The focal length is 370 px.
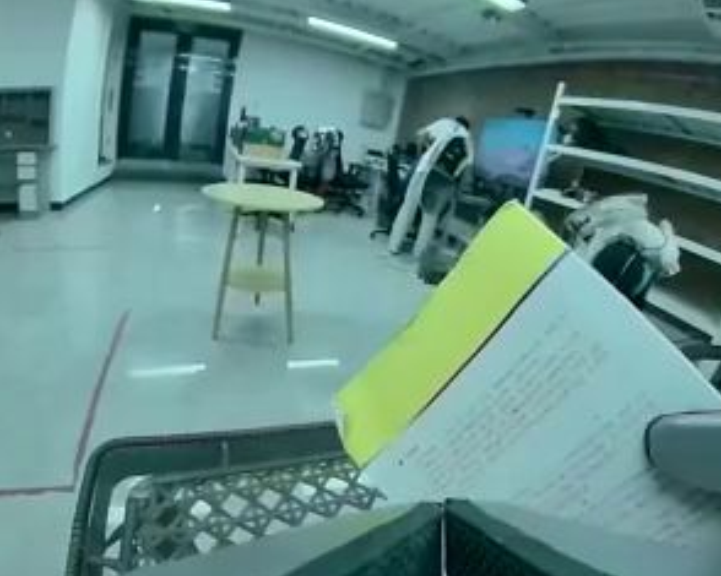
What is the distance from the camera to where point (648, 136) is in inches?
99.36

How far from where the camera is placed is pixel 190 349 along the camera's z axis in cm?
182.1

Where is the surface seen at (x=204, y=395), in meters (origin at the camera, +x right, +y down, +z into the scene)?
(-0.669, 0.444, 1.527)

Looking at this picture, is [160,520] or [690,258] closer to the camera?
[160,520]

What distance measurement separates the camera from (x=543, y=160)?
3018mm

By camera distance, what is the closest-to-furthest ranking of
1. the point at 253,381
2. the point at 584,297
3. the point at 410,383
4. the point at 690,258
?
the point at 584,297
the point at 410,383
the point at 253,381
the point at 690,258

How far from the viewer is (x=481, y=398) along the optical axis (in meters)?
0.184

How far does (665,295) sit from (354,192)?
15.384 feet

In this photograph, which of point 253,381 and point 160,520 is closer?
point 160,520

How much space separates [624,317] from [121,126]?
276.25 inches

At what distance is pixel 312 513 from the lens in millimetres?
404

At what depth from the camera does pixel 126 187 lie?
5.057 meters

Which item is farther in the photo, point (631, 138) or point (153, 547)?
point (631, 138)

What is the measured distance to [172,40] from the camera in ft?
16.902

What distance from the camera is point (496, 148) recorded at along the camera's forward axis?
3810 millimetres

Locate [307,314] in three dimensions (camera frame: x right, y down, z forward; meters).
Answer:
(-0.334, 0.168, 2.364)

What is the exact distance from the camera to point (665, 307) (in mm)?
2078

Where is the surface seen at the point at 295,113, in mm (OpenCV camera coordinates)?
(-1071, -2708, 5656)

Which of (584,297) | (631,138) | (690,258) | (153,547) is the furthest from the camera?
(631,138)

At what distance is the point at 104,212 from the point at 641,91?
5543 mm

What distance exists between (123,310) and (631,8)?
452.3 centimetres

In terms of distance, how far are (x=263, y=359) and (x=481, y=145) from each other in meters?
3.508

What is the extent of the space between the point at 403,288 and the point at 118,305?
81.66 inches
